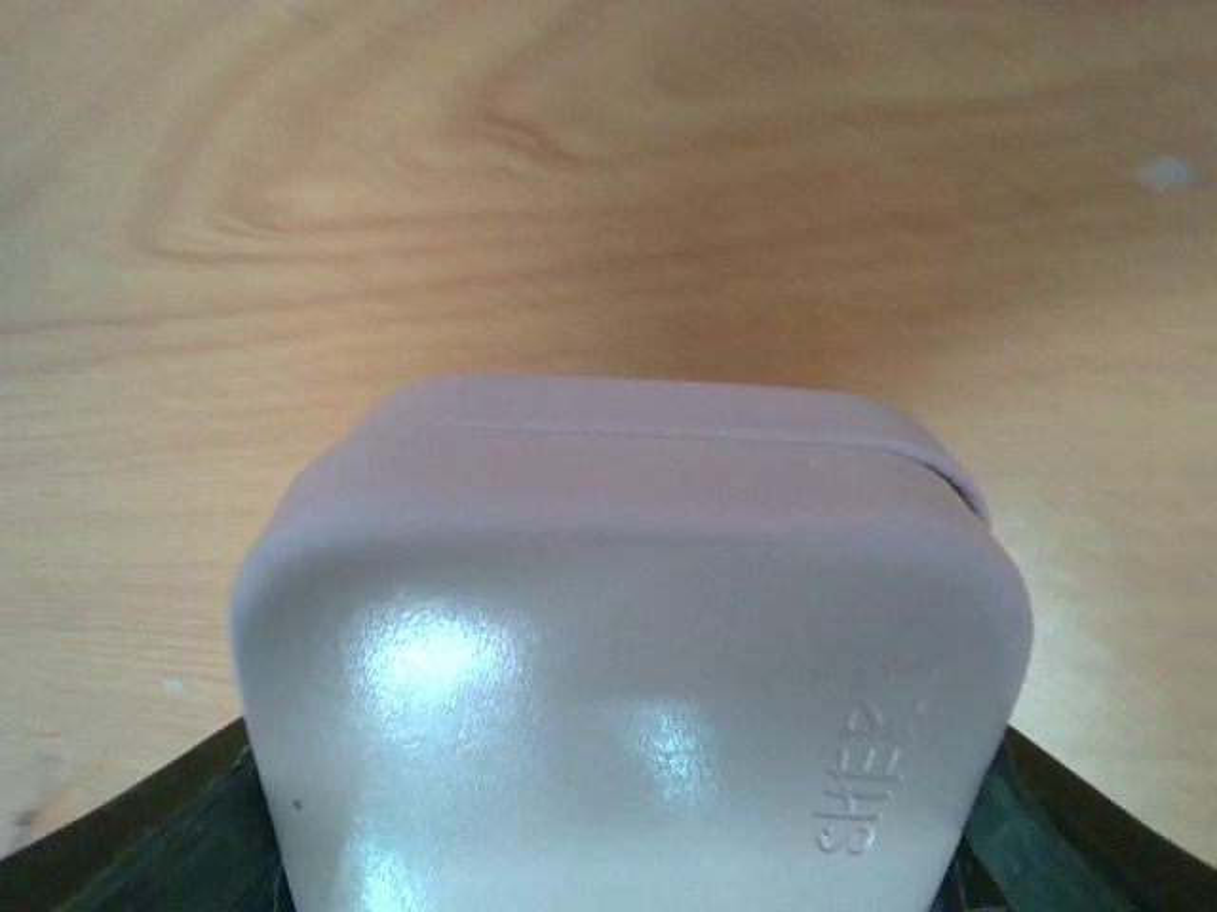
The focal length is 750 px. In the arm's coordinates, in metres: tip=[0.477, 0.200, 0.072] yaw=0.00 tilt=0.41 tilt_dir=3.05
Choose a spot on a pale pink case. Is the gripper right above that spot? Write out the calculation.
Pale pink case: at (590, 645)
Going straight down, the gripper lands at: (741, 497)
Error right in the image ≈ 0.009 m (measured parallel to the ground, though from here the point appears left of the landing spot)
Error up in the image ≈ 0.033 m (measured parallel to the ground, though from here the point appears below the landing spot)
Image right, in the arm's axes = (cos(yaw), sin(yaw)) = (cos(0.00), sin(0.00)) = (1.000, 0.000)
Image up, in the arm's axes = (-sin(yaw), cos(yaw)) = (0.000, 1.000)
Move = error right × image right + error up × image up = 0.009 × (1.000, 0.000) + 0.033 × (0.000, 1.000) = (0.009, 0.033) m
Goal = tip + move = (0.477, 0.200) + (0.009, 0.033) = (0.486, 0.233) m
Length of the move = √(0.009² + 0.033²) = 0.034 m
Lined up (within 0.02 m)? 0.034 ≥ 0.02, so no
